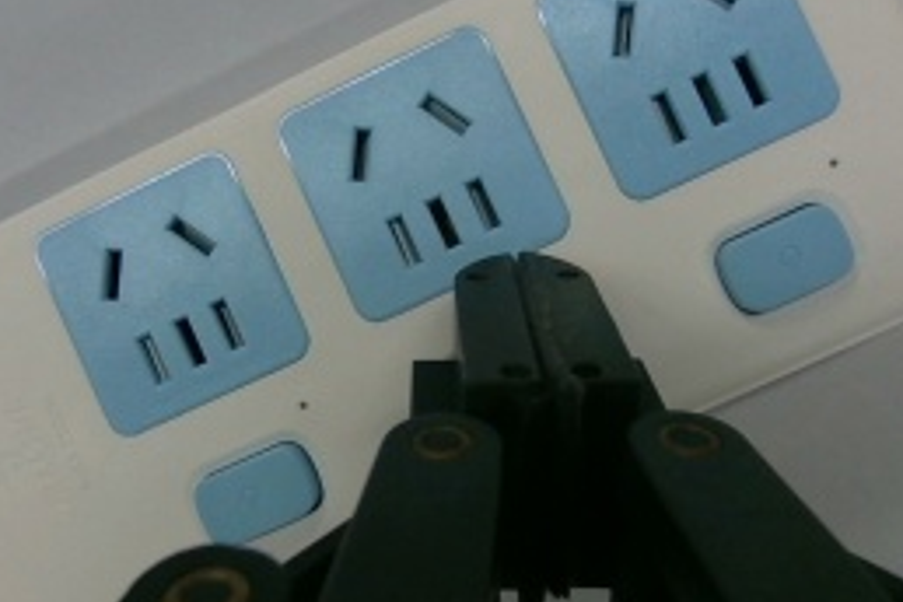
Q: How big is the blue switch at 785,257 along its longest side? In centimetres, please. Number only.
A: 1.8
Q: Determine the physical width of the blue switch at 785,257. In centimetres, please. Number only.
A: 1.2
